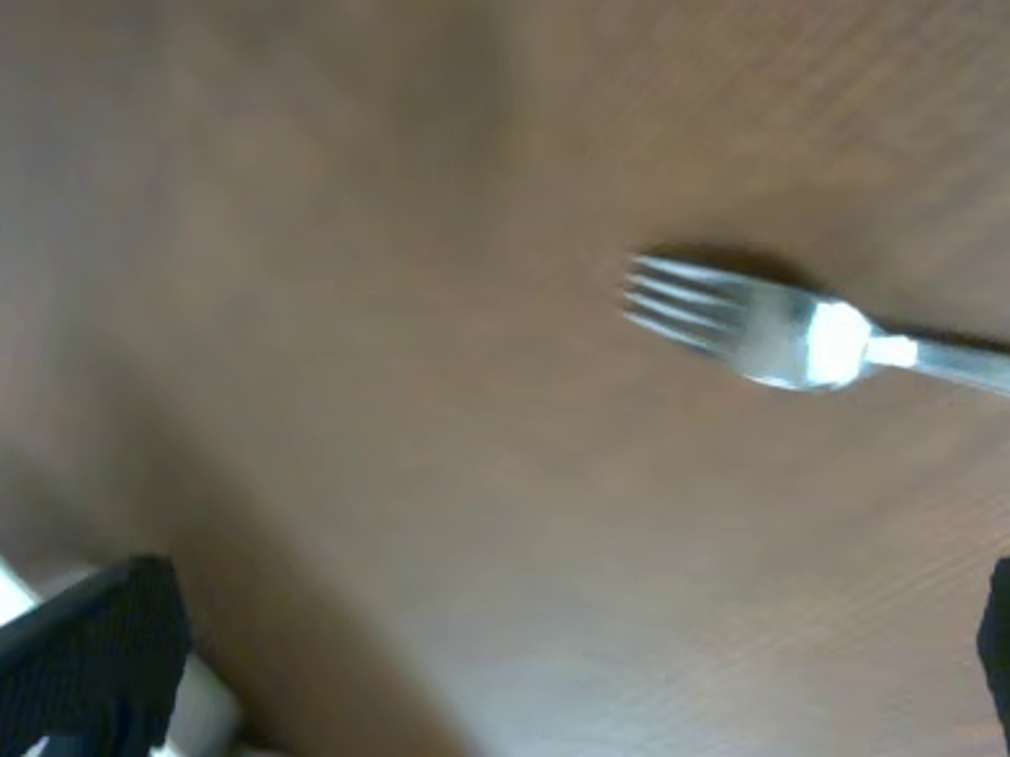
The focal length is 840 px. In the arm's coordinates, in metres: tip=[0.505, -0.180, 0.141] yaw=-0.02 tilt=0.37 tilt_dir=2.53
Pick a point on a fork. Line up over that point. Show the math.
Fork: at (792, 336)
Going straight down, the gripper lands at: (741, 306)
Gap right in the picture ≈ 0.014 m
Gap up in the picture ≈ -0.007 m
Picture right, in the arm's axes = (cos(yaw), sin(yaw)) = (cos(-0.02), sin(-0.02)) = (1.000, -0.020)
Picture up, in the arm's axes = (-sin(yaw), cos(yaw)) = (0.020, 1.000)
Move = gap right · picture right + gap up · picture up = 0.014 · (1.000, -0.020) + (-0.007) · (0.020, 1.000) = (0.014, -0.007) m
Goal = tip + move = (0.505, -0.180) + (0.014, -0.007) = (0.519, -0.187) m
Length of the move = √(0.014² + (-0.007)²) = 0.016 m
Lined up before moving (within 0.02 m)? 0.016 < 0.02, so yes
